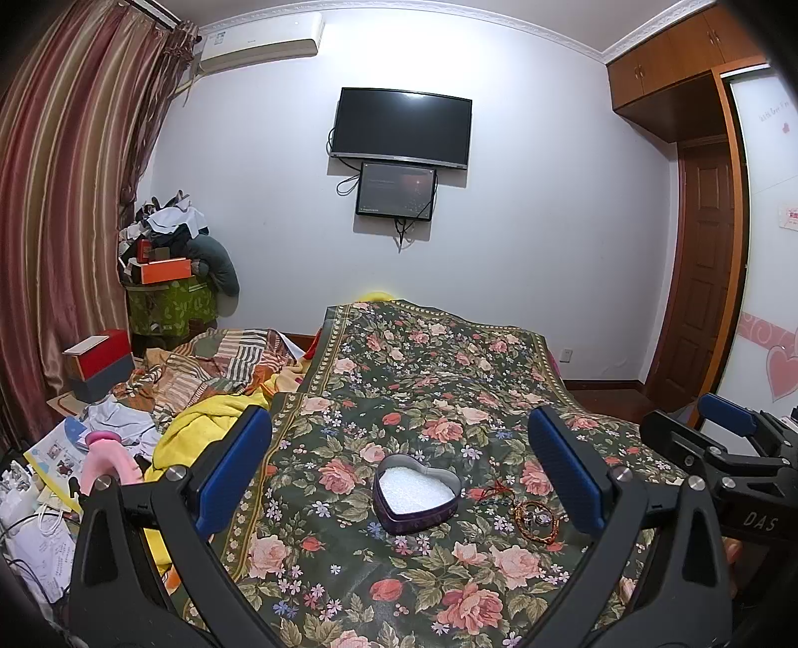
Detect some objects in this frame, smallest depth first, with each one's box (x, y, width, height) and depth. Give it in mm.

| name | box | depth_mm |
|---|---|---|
| heart-shaped box | [372, 454, 90, 81] | 262 |
| yellow cloth | [144, 389, 125, 185] | 436 |
| striped blanket | [112, 329, 181, 104] | 971 |
| orange box | [141, 258, 51, 26] | 1197 |
| black flat-screen television | [330, 88, 142, 81] | 1420 |
| small black monitor | [356, 162, 80, 59] | 1503 |

